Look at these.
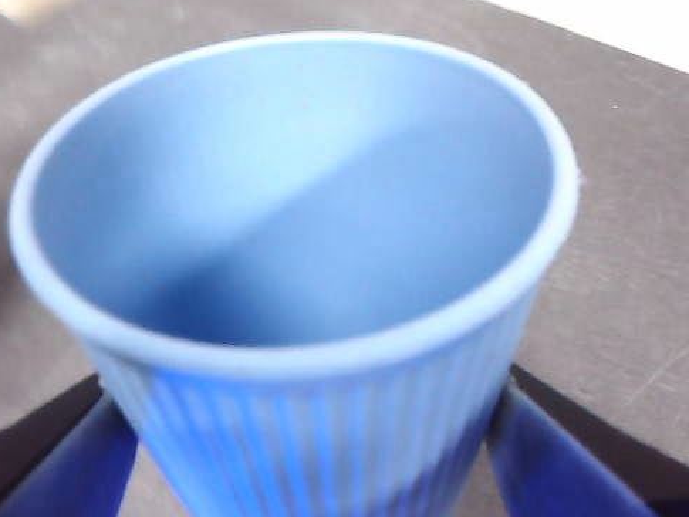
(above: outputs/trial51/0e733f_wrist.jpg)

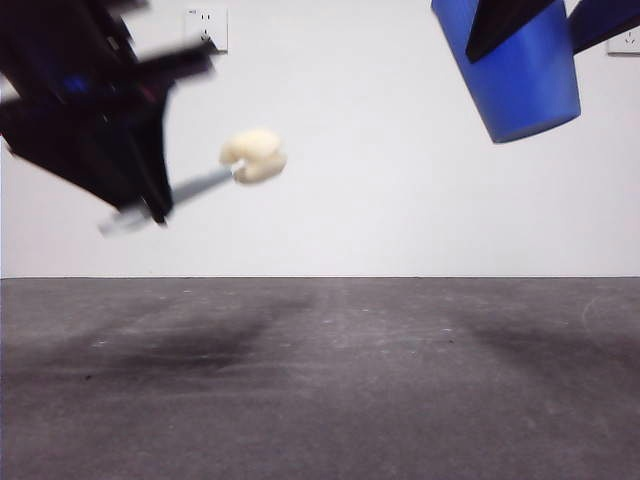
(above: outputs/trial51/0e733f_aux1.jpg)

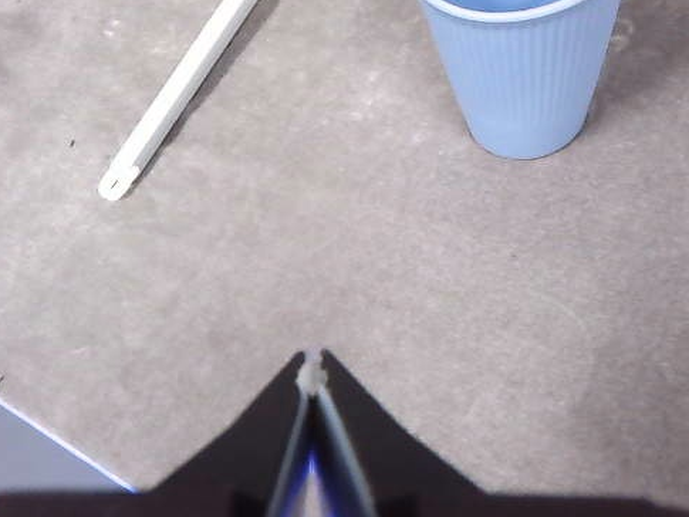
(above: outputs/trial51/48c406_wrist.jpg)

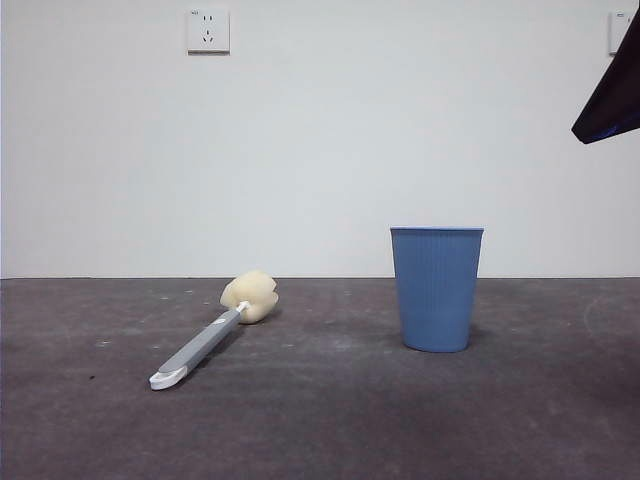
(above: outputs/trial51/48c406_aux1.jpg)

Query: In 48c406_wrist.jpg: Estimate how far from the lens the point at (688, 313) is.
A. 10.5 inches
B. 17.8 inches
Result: A. 10.5 inches
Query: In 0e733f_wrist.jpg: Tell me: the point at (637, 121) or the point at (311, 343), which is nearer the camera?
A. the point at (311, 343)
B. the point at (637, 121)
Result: A. the point at (311, 343)
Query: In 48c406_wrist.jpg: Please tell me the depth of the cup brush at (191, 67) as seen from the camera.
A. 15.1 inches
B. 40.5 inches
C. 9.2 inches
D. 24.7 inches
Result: A. 15.1 inches
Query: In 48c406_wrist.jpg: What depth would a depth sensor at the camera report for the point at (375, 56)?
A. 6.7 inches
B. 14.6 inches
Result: B. 14.6 inches
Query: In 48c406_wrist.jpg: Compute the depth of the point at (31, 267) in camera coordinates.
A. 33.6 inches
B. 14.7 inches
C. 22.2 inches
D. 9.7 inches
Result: B. 14.7 inches
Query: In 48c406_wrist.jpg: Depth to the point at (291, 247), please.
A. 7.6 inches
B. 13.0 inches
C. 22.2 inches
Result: B. 13.0 inches
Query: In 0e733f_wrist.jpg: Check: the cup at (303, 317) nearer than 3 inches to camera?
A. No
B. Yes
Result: A. No
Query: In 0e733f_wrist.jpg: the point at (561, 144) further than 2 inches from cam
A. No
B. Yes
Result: B. Yes
